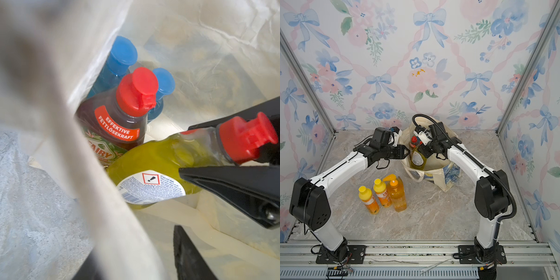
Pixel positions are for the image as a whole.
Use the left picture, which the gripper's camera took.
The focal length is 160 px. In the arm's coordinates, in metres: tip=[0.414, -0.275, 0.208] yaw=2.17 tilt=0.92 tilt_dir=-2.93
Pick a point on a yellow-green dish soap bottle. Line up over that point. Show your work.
Yellow-green dish soap bottle: at (157, 157)
Going straight down, the gripper lands at: (92, 215)
Offset right in the picture: about 0.023 m
Offset up in the picture: about 0.052 m
Picture right, in the arm's axes = (cos(yaw), sin(yaw)) = (cos(2.17), sin(2.17)) = (-0.564, 0.826)
Picture up, in the arm's axes = (-sin(yaw), cos(yaw)) = (-0.826, -0.564)
Move = offset right * picture right + offset up * picture up = 0.023 * (-0.564, 0.826) + 0.052 * (-0.826, -0.564) = (-0.056, -0.010) m
Goal = tip + move = (0.414, -0.275) + (-0.056, -0.010) = (0.358, -0.285) m
Length of the move = sqrt((-0.056)^2 + (-0.010)^2) = 0.057 m
Lined up to begin with (within 0.02 m)? 0.057 >= 0.02, so no
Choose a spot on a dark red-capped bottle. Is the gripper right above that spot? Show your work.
Dark red-capped bottle: at (118, 126)
Going straight down, the gripper lands at: (92, 215)
Offset right in the picture: about -0.013 m (measured in the arm's xy plane; from this camera angle, the point appears right of the landing spot)
Offset up in the picture: about 0.075 m
Picture right, in the arm's axes = (cos(yaw), sin(yaw)) = (cos(2.17), sin(2.17)) = (-0.564, 0.826)
Picture up, in the arm's axes = (-sin(yaw), cos(yaw)) = (-0.826, -0.564)
Move = offset right * picture right + offset up * picture up = -0.013 * (-0.564, 0.826) + 0.075 * (-0.826, -0.564) = (-0.055, -0.053) m
Goal = tip + move = (0.414, -0.275) + (-0.055, -0.053) = (0.359, -0.328) m
Length of the move = sqrt((-0.055)^2 + (-0.053)^2) = 0.076 m
Lined up (within 0.02 m)? 0.076 >= 0.02, so no
